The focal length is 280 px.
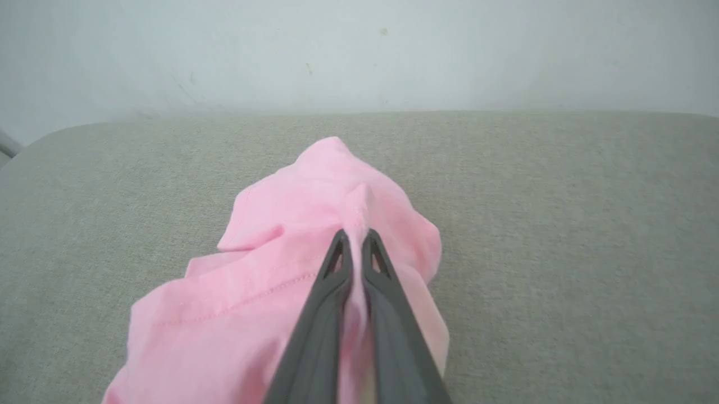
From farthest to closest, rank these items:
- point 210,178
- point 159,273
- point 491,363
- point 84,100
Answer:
point 84,100 > point 210,178 > point 159,273 > point 491,363

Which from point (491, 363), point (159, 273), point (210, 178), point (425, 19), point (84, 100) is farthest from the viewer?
point (84, 100)

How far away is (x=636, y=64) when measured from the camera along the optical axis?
356mm

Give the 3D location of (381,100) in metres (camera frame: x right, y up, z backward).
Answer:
(0.042, 0.170, -0.470)

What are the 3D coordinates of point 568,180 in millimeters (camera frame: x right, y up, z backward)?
(186, 18, -240)

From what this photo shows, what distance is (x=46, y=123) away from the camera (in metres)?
0.660

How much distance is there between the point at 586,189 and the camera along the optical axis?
0.761ft

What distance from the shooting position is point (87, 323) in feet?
0.692

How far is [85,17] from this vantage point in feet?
1.373

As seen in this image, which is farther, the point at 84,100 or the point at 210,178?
the point at 84,100

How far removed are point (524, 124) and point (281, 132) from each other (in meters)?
0.277

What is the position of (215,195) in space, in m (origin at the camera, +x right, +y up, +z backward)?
(-0.142, 0.005, -0.279)

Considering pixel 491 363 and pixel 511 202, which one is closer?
pixel 491 363

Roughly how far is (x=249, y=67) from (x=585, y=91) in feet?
1.721

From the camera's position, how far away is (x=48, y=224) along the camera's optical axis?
0.294 m

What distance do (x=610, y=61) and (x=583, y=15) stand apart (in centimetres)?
8.5

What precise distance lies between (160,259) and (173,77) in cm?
41.1

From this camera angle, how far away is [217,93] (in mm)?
512

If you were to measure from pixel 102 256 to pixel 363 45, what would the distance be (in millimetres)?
400

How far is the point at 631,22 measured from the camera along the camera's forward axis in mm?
317

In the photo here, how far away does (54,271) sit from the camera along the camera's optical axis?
0.813ft

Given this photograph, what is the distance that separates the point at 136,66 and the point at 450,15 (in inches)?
21.13

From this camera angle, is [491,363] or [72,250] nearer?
[491,363]
